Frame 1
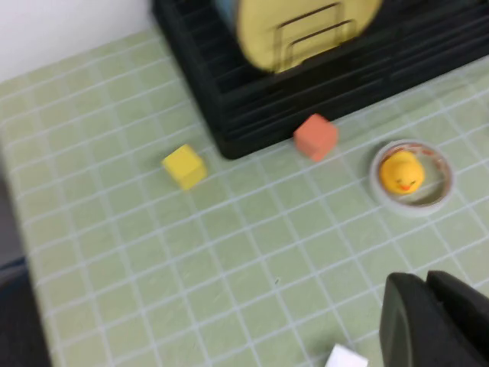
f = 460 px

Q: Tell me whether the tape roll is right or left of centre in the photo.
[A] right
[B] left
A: [A]
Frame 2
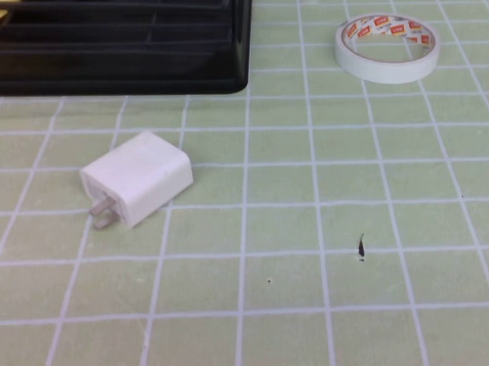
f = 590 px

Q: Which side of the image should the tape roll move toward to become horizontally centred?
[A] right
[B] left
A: [B]
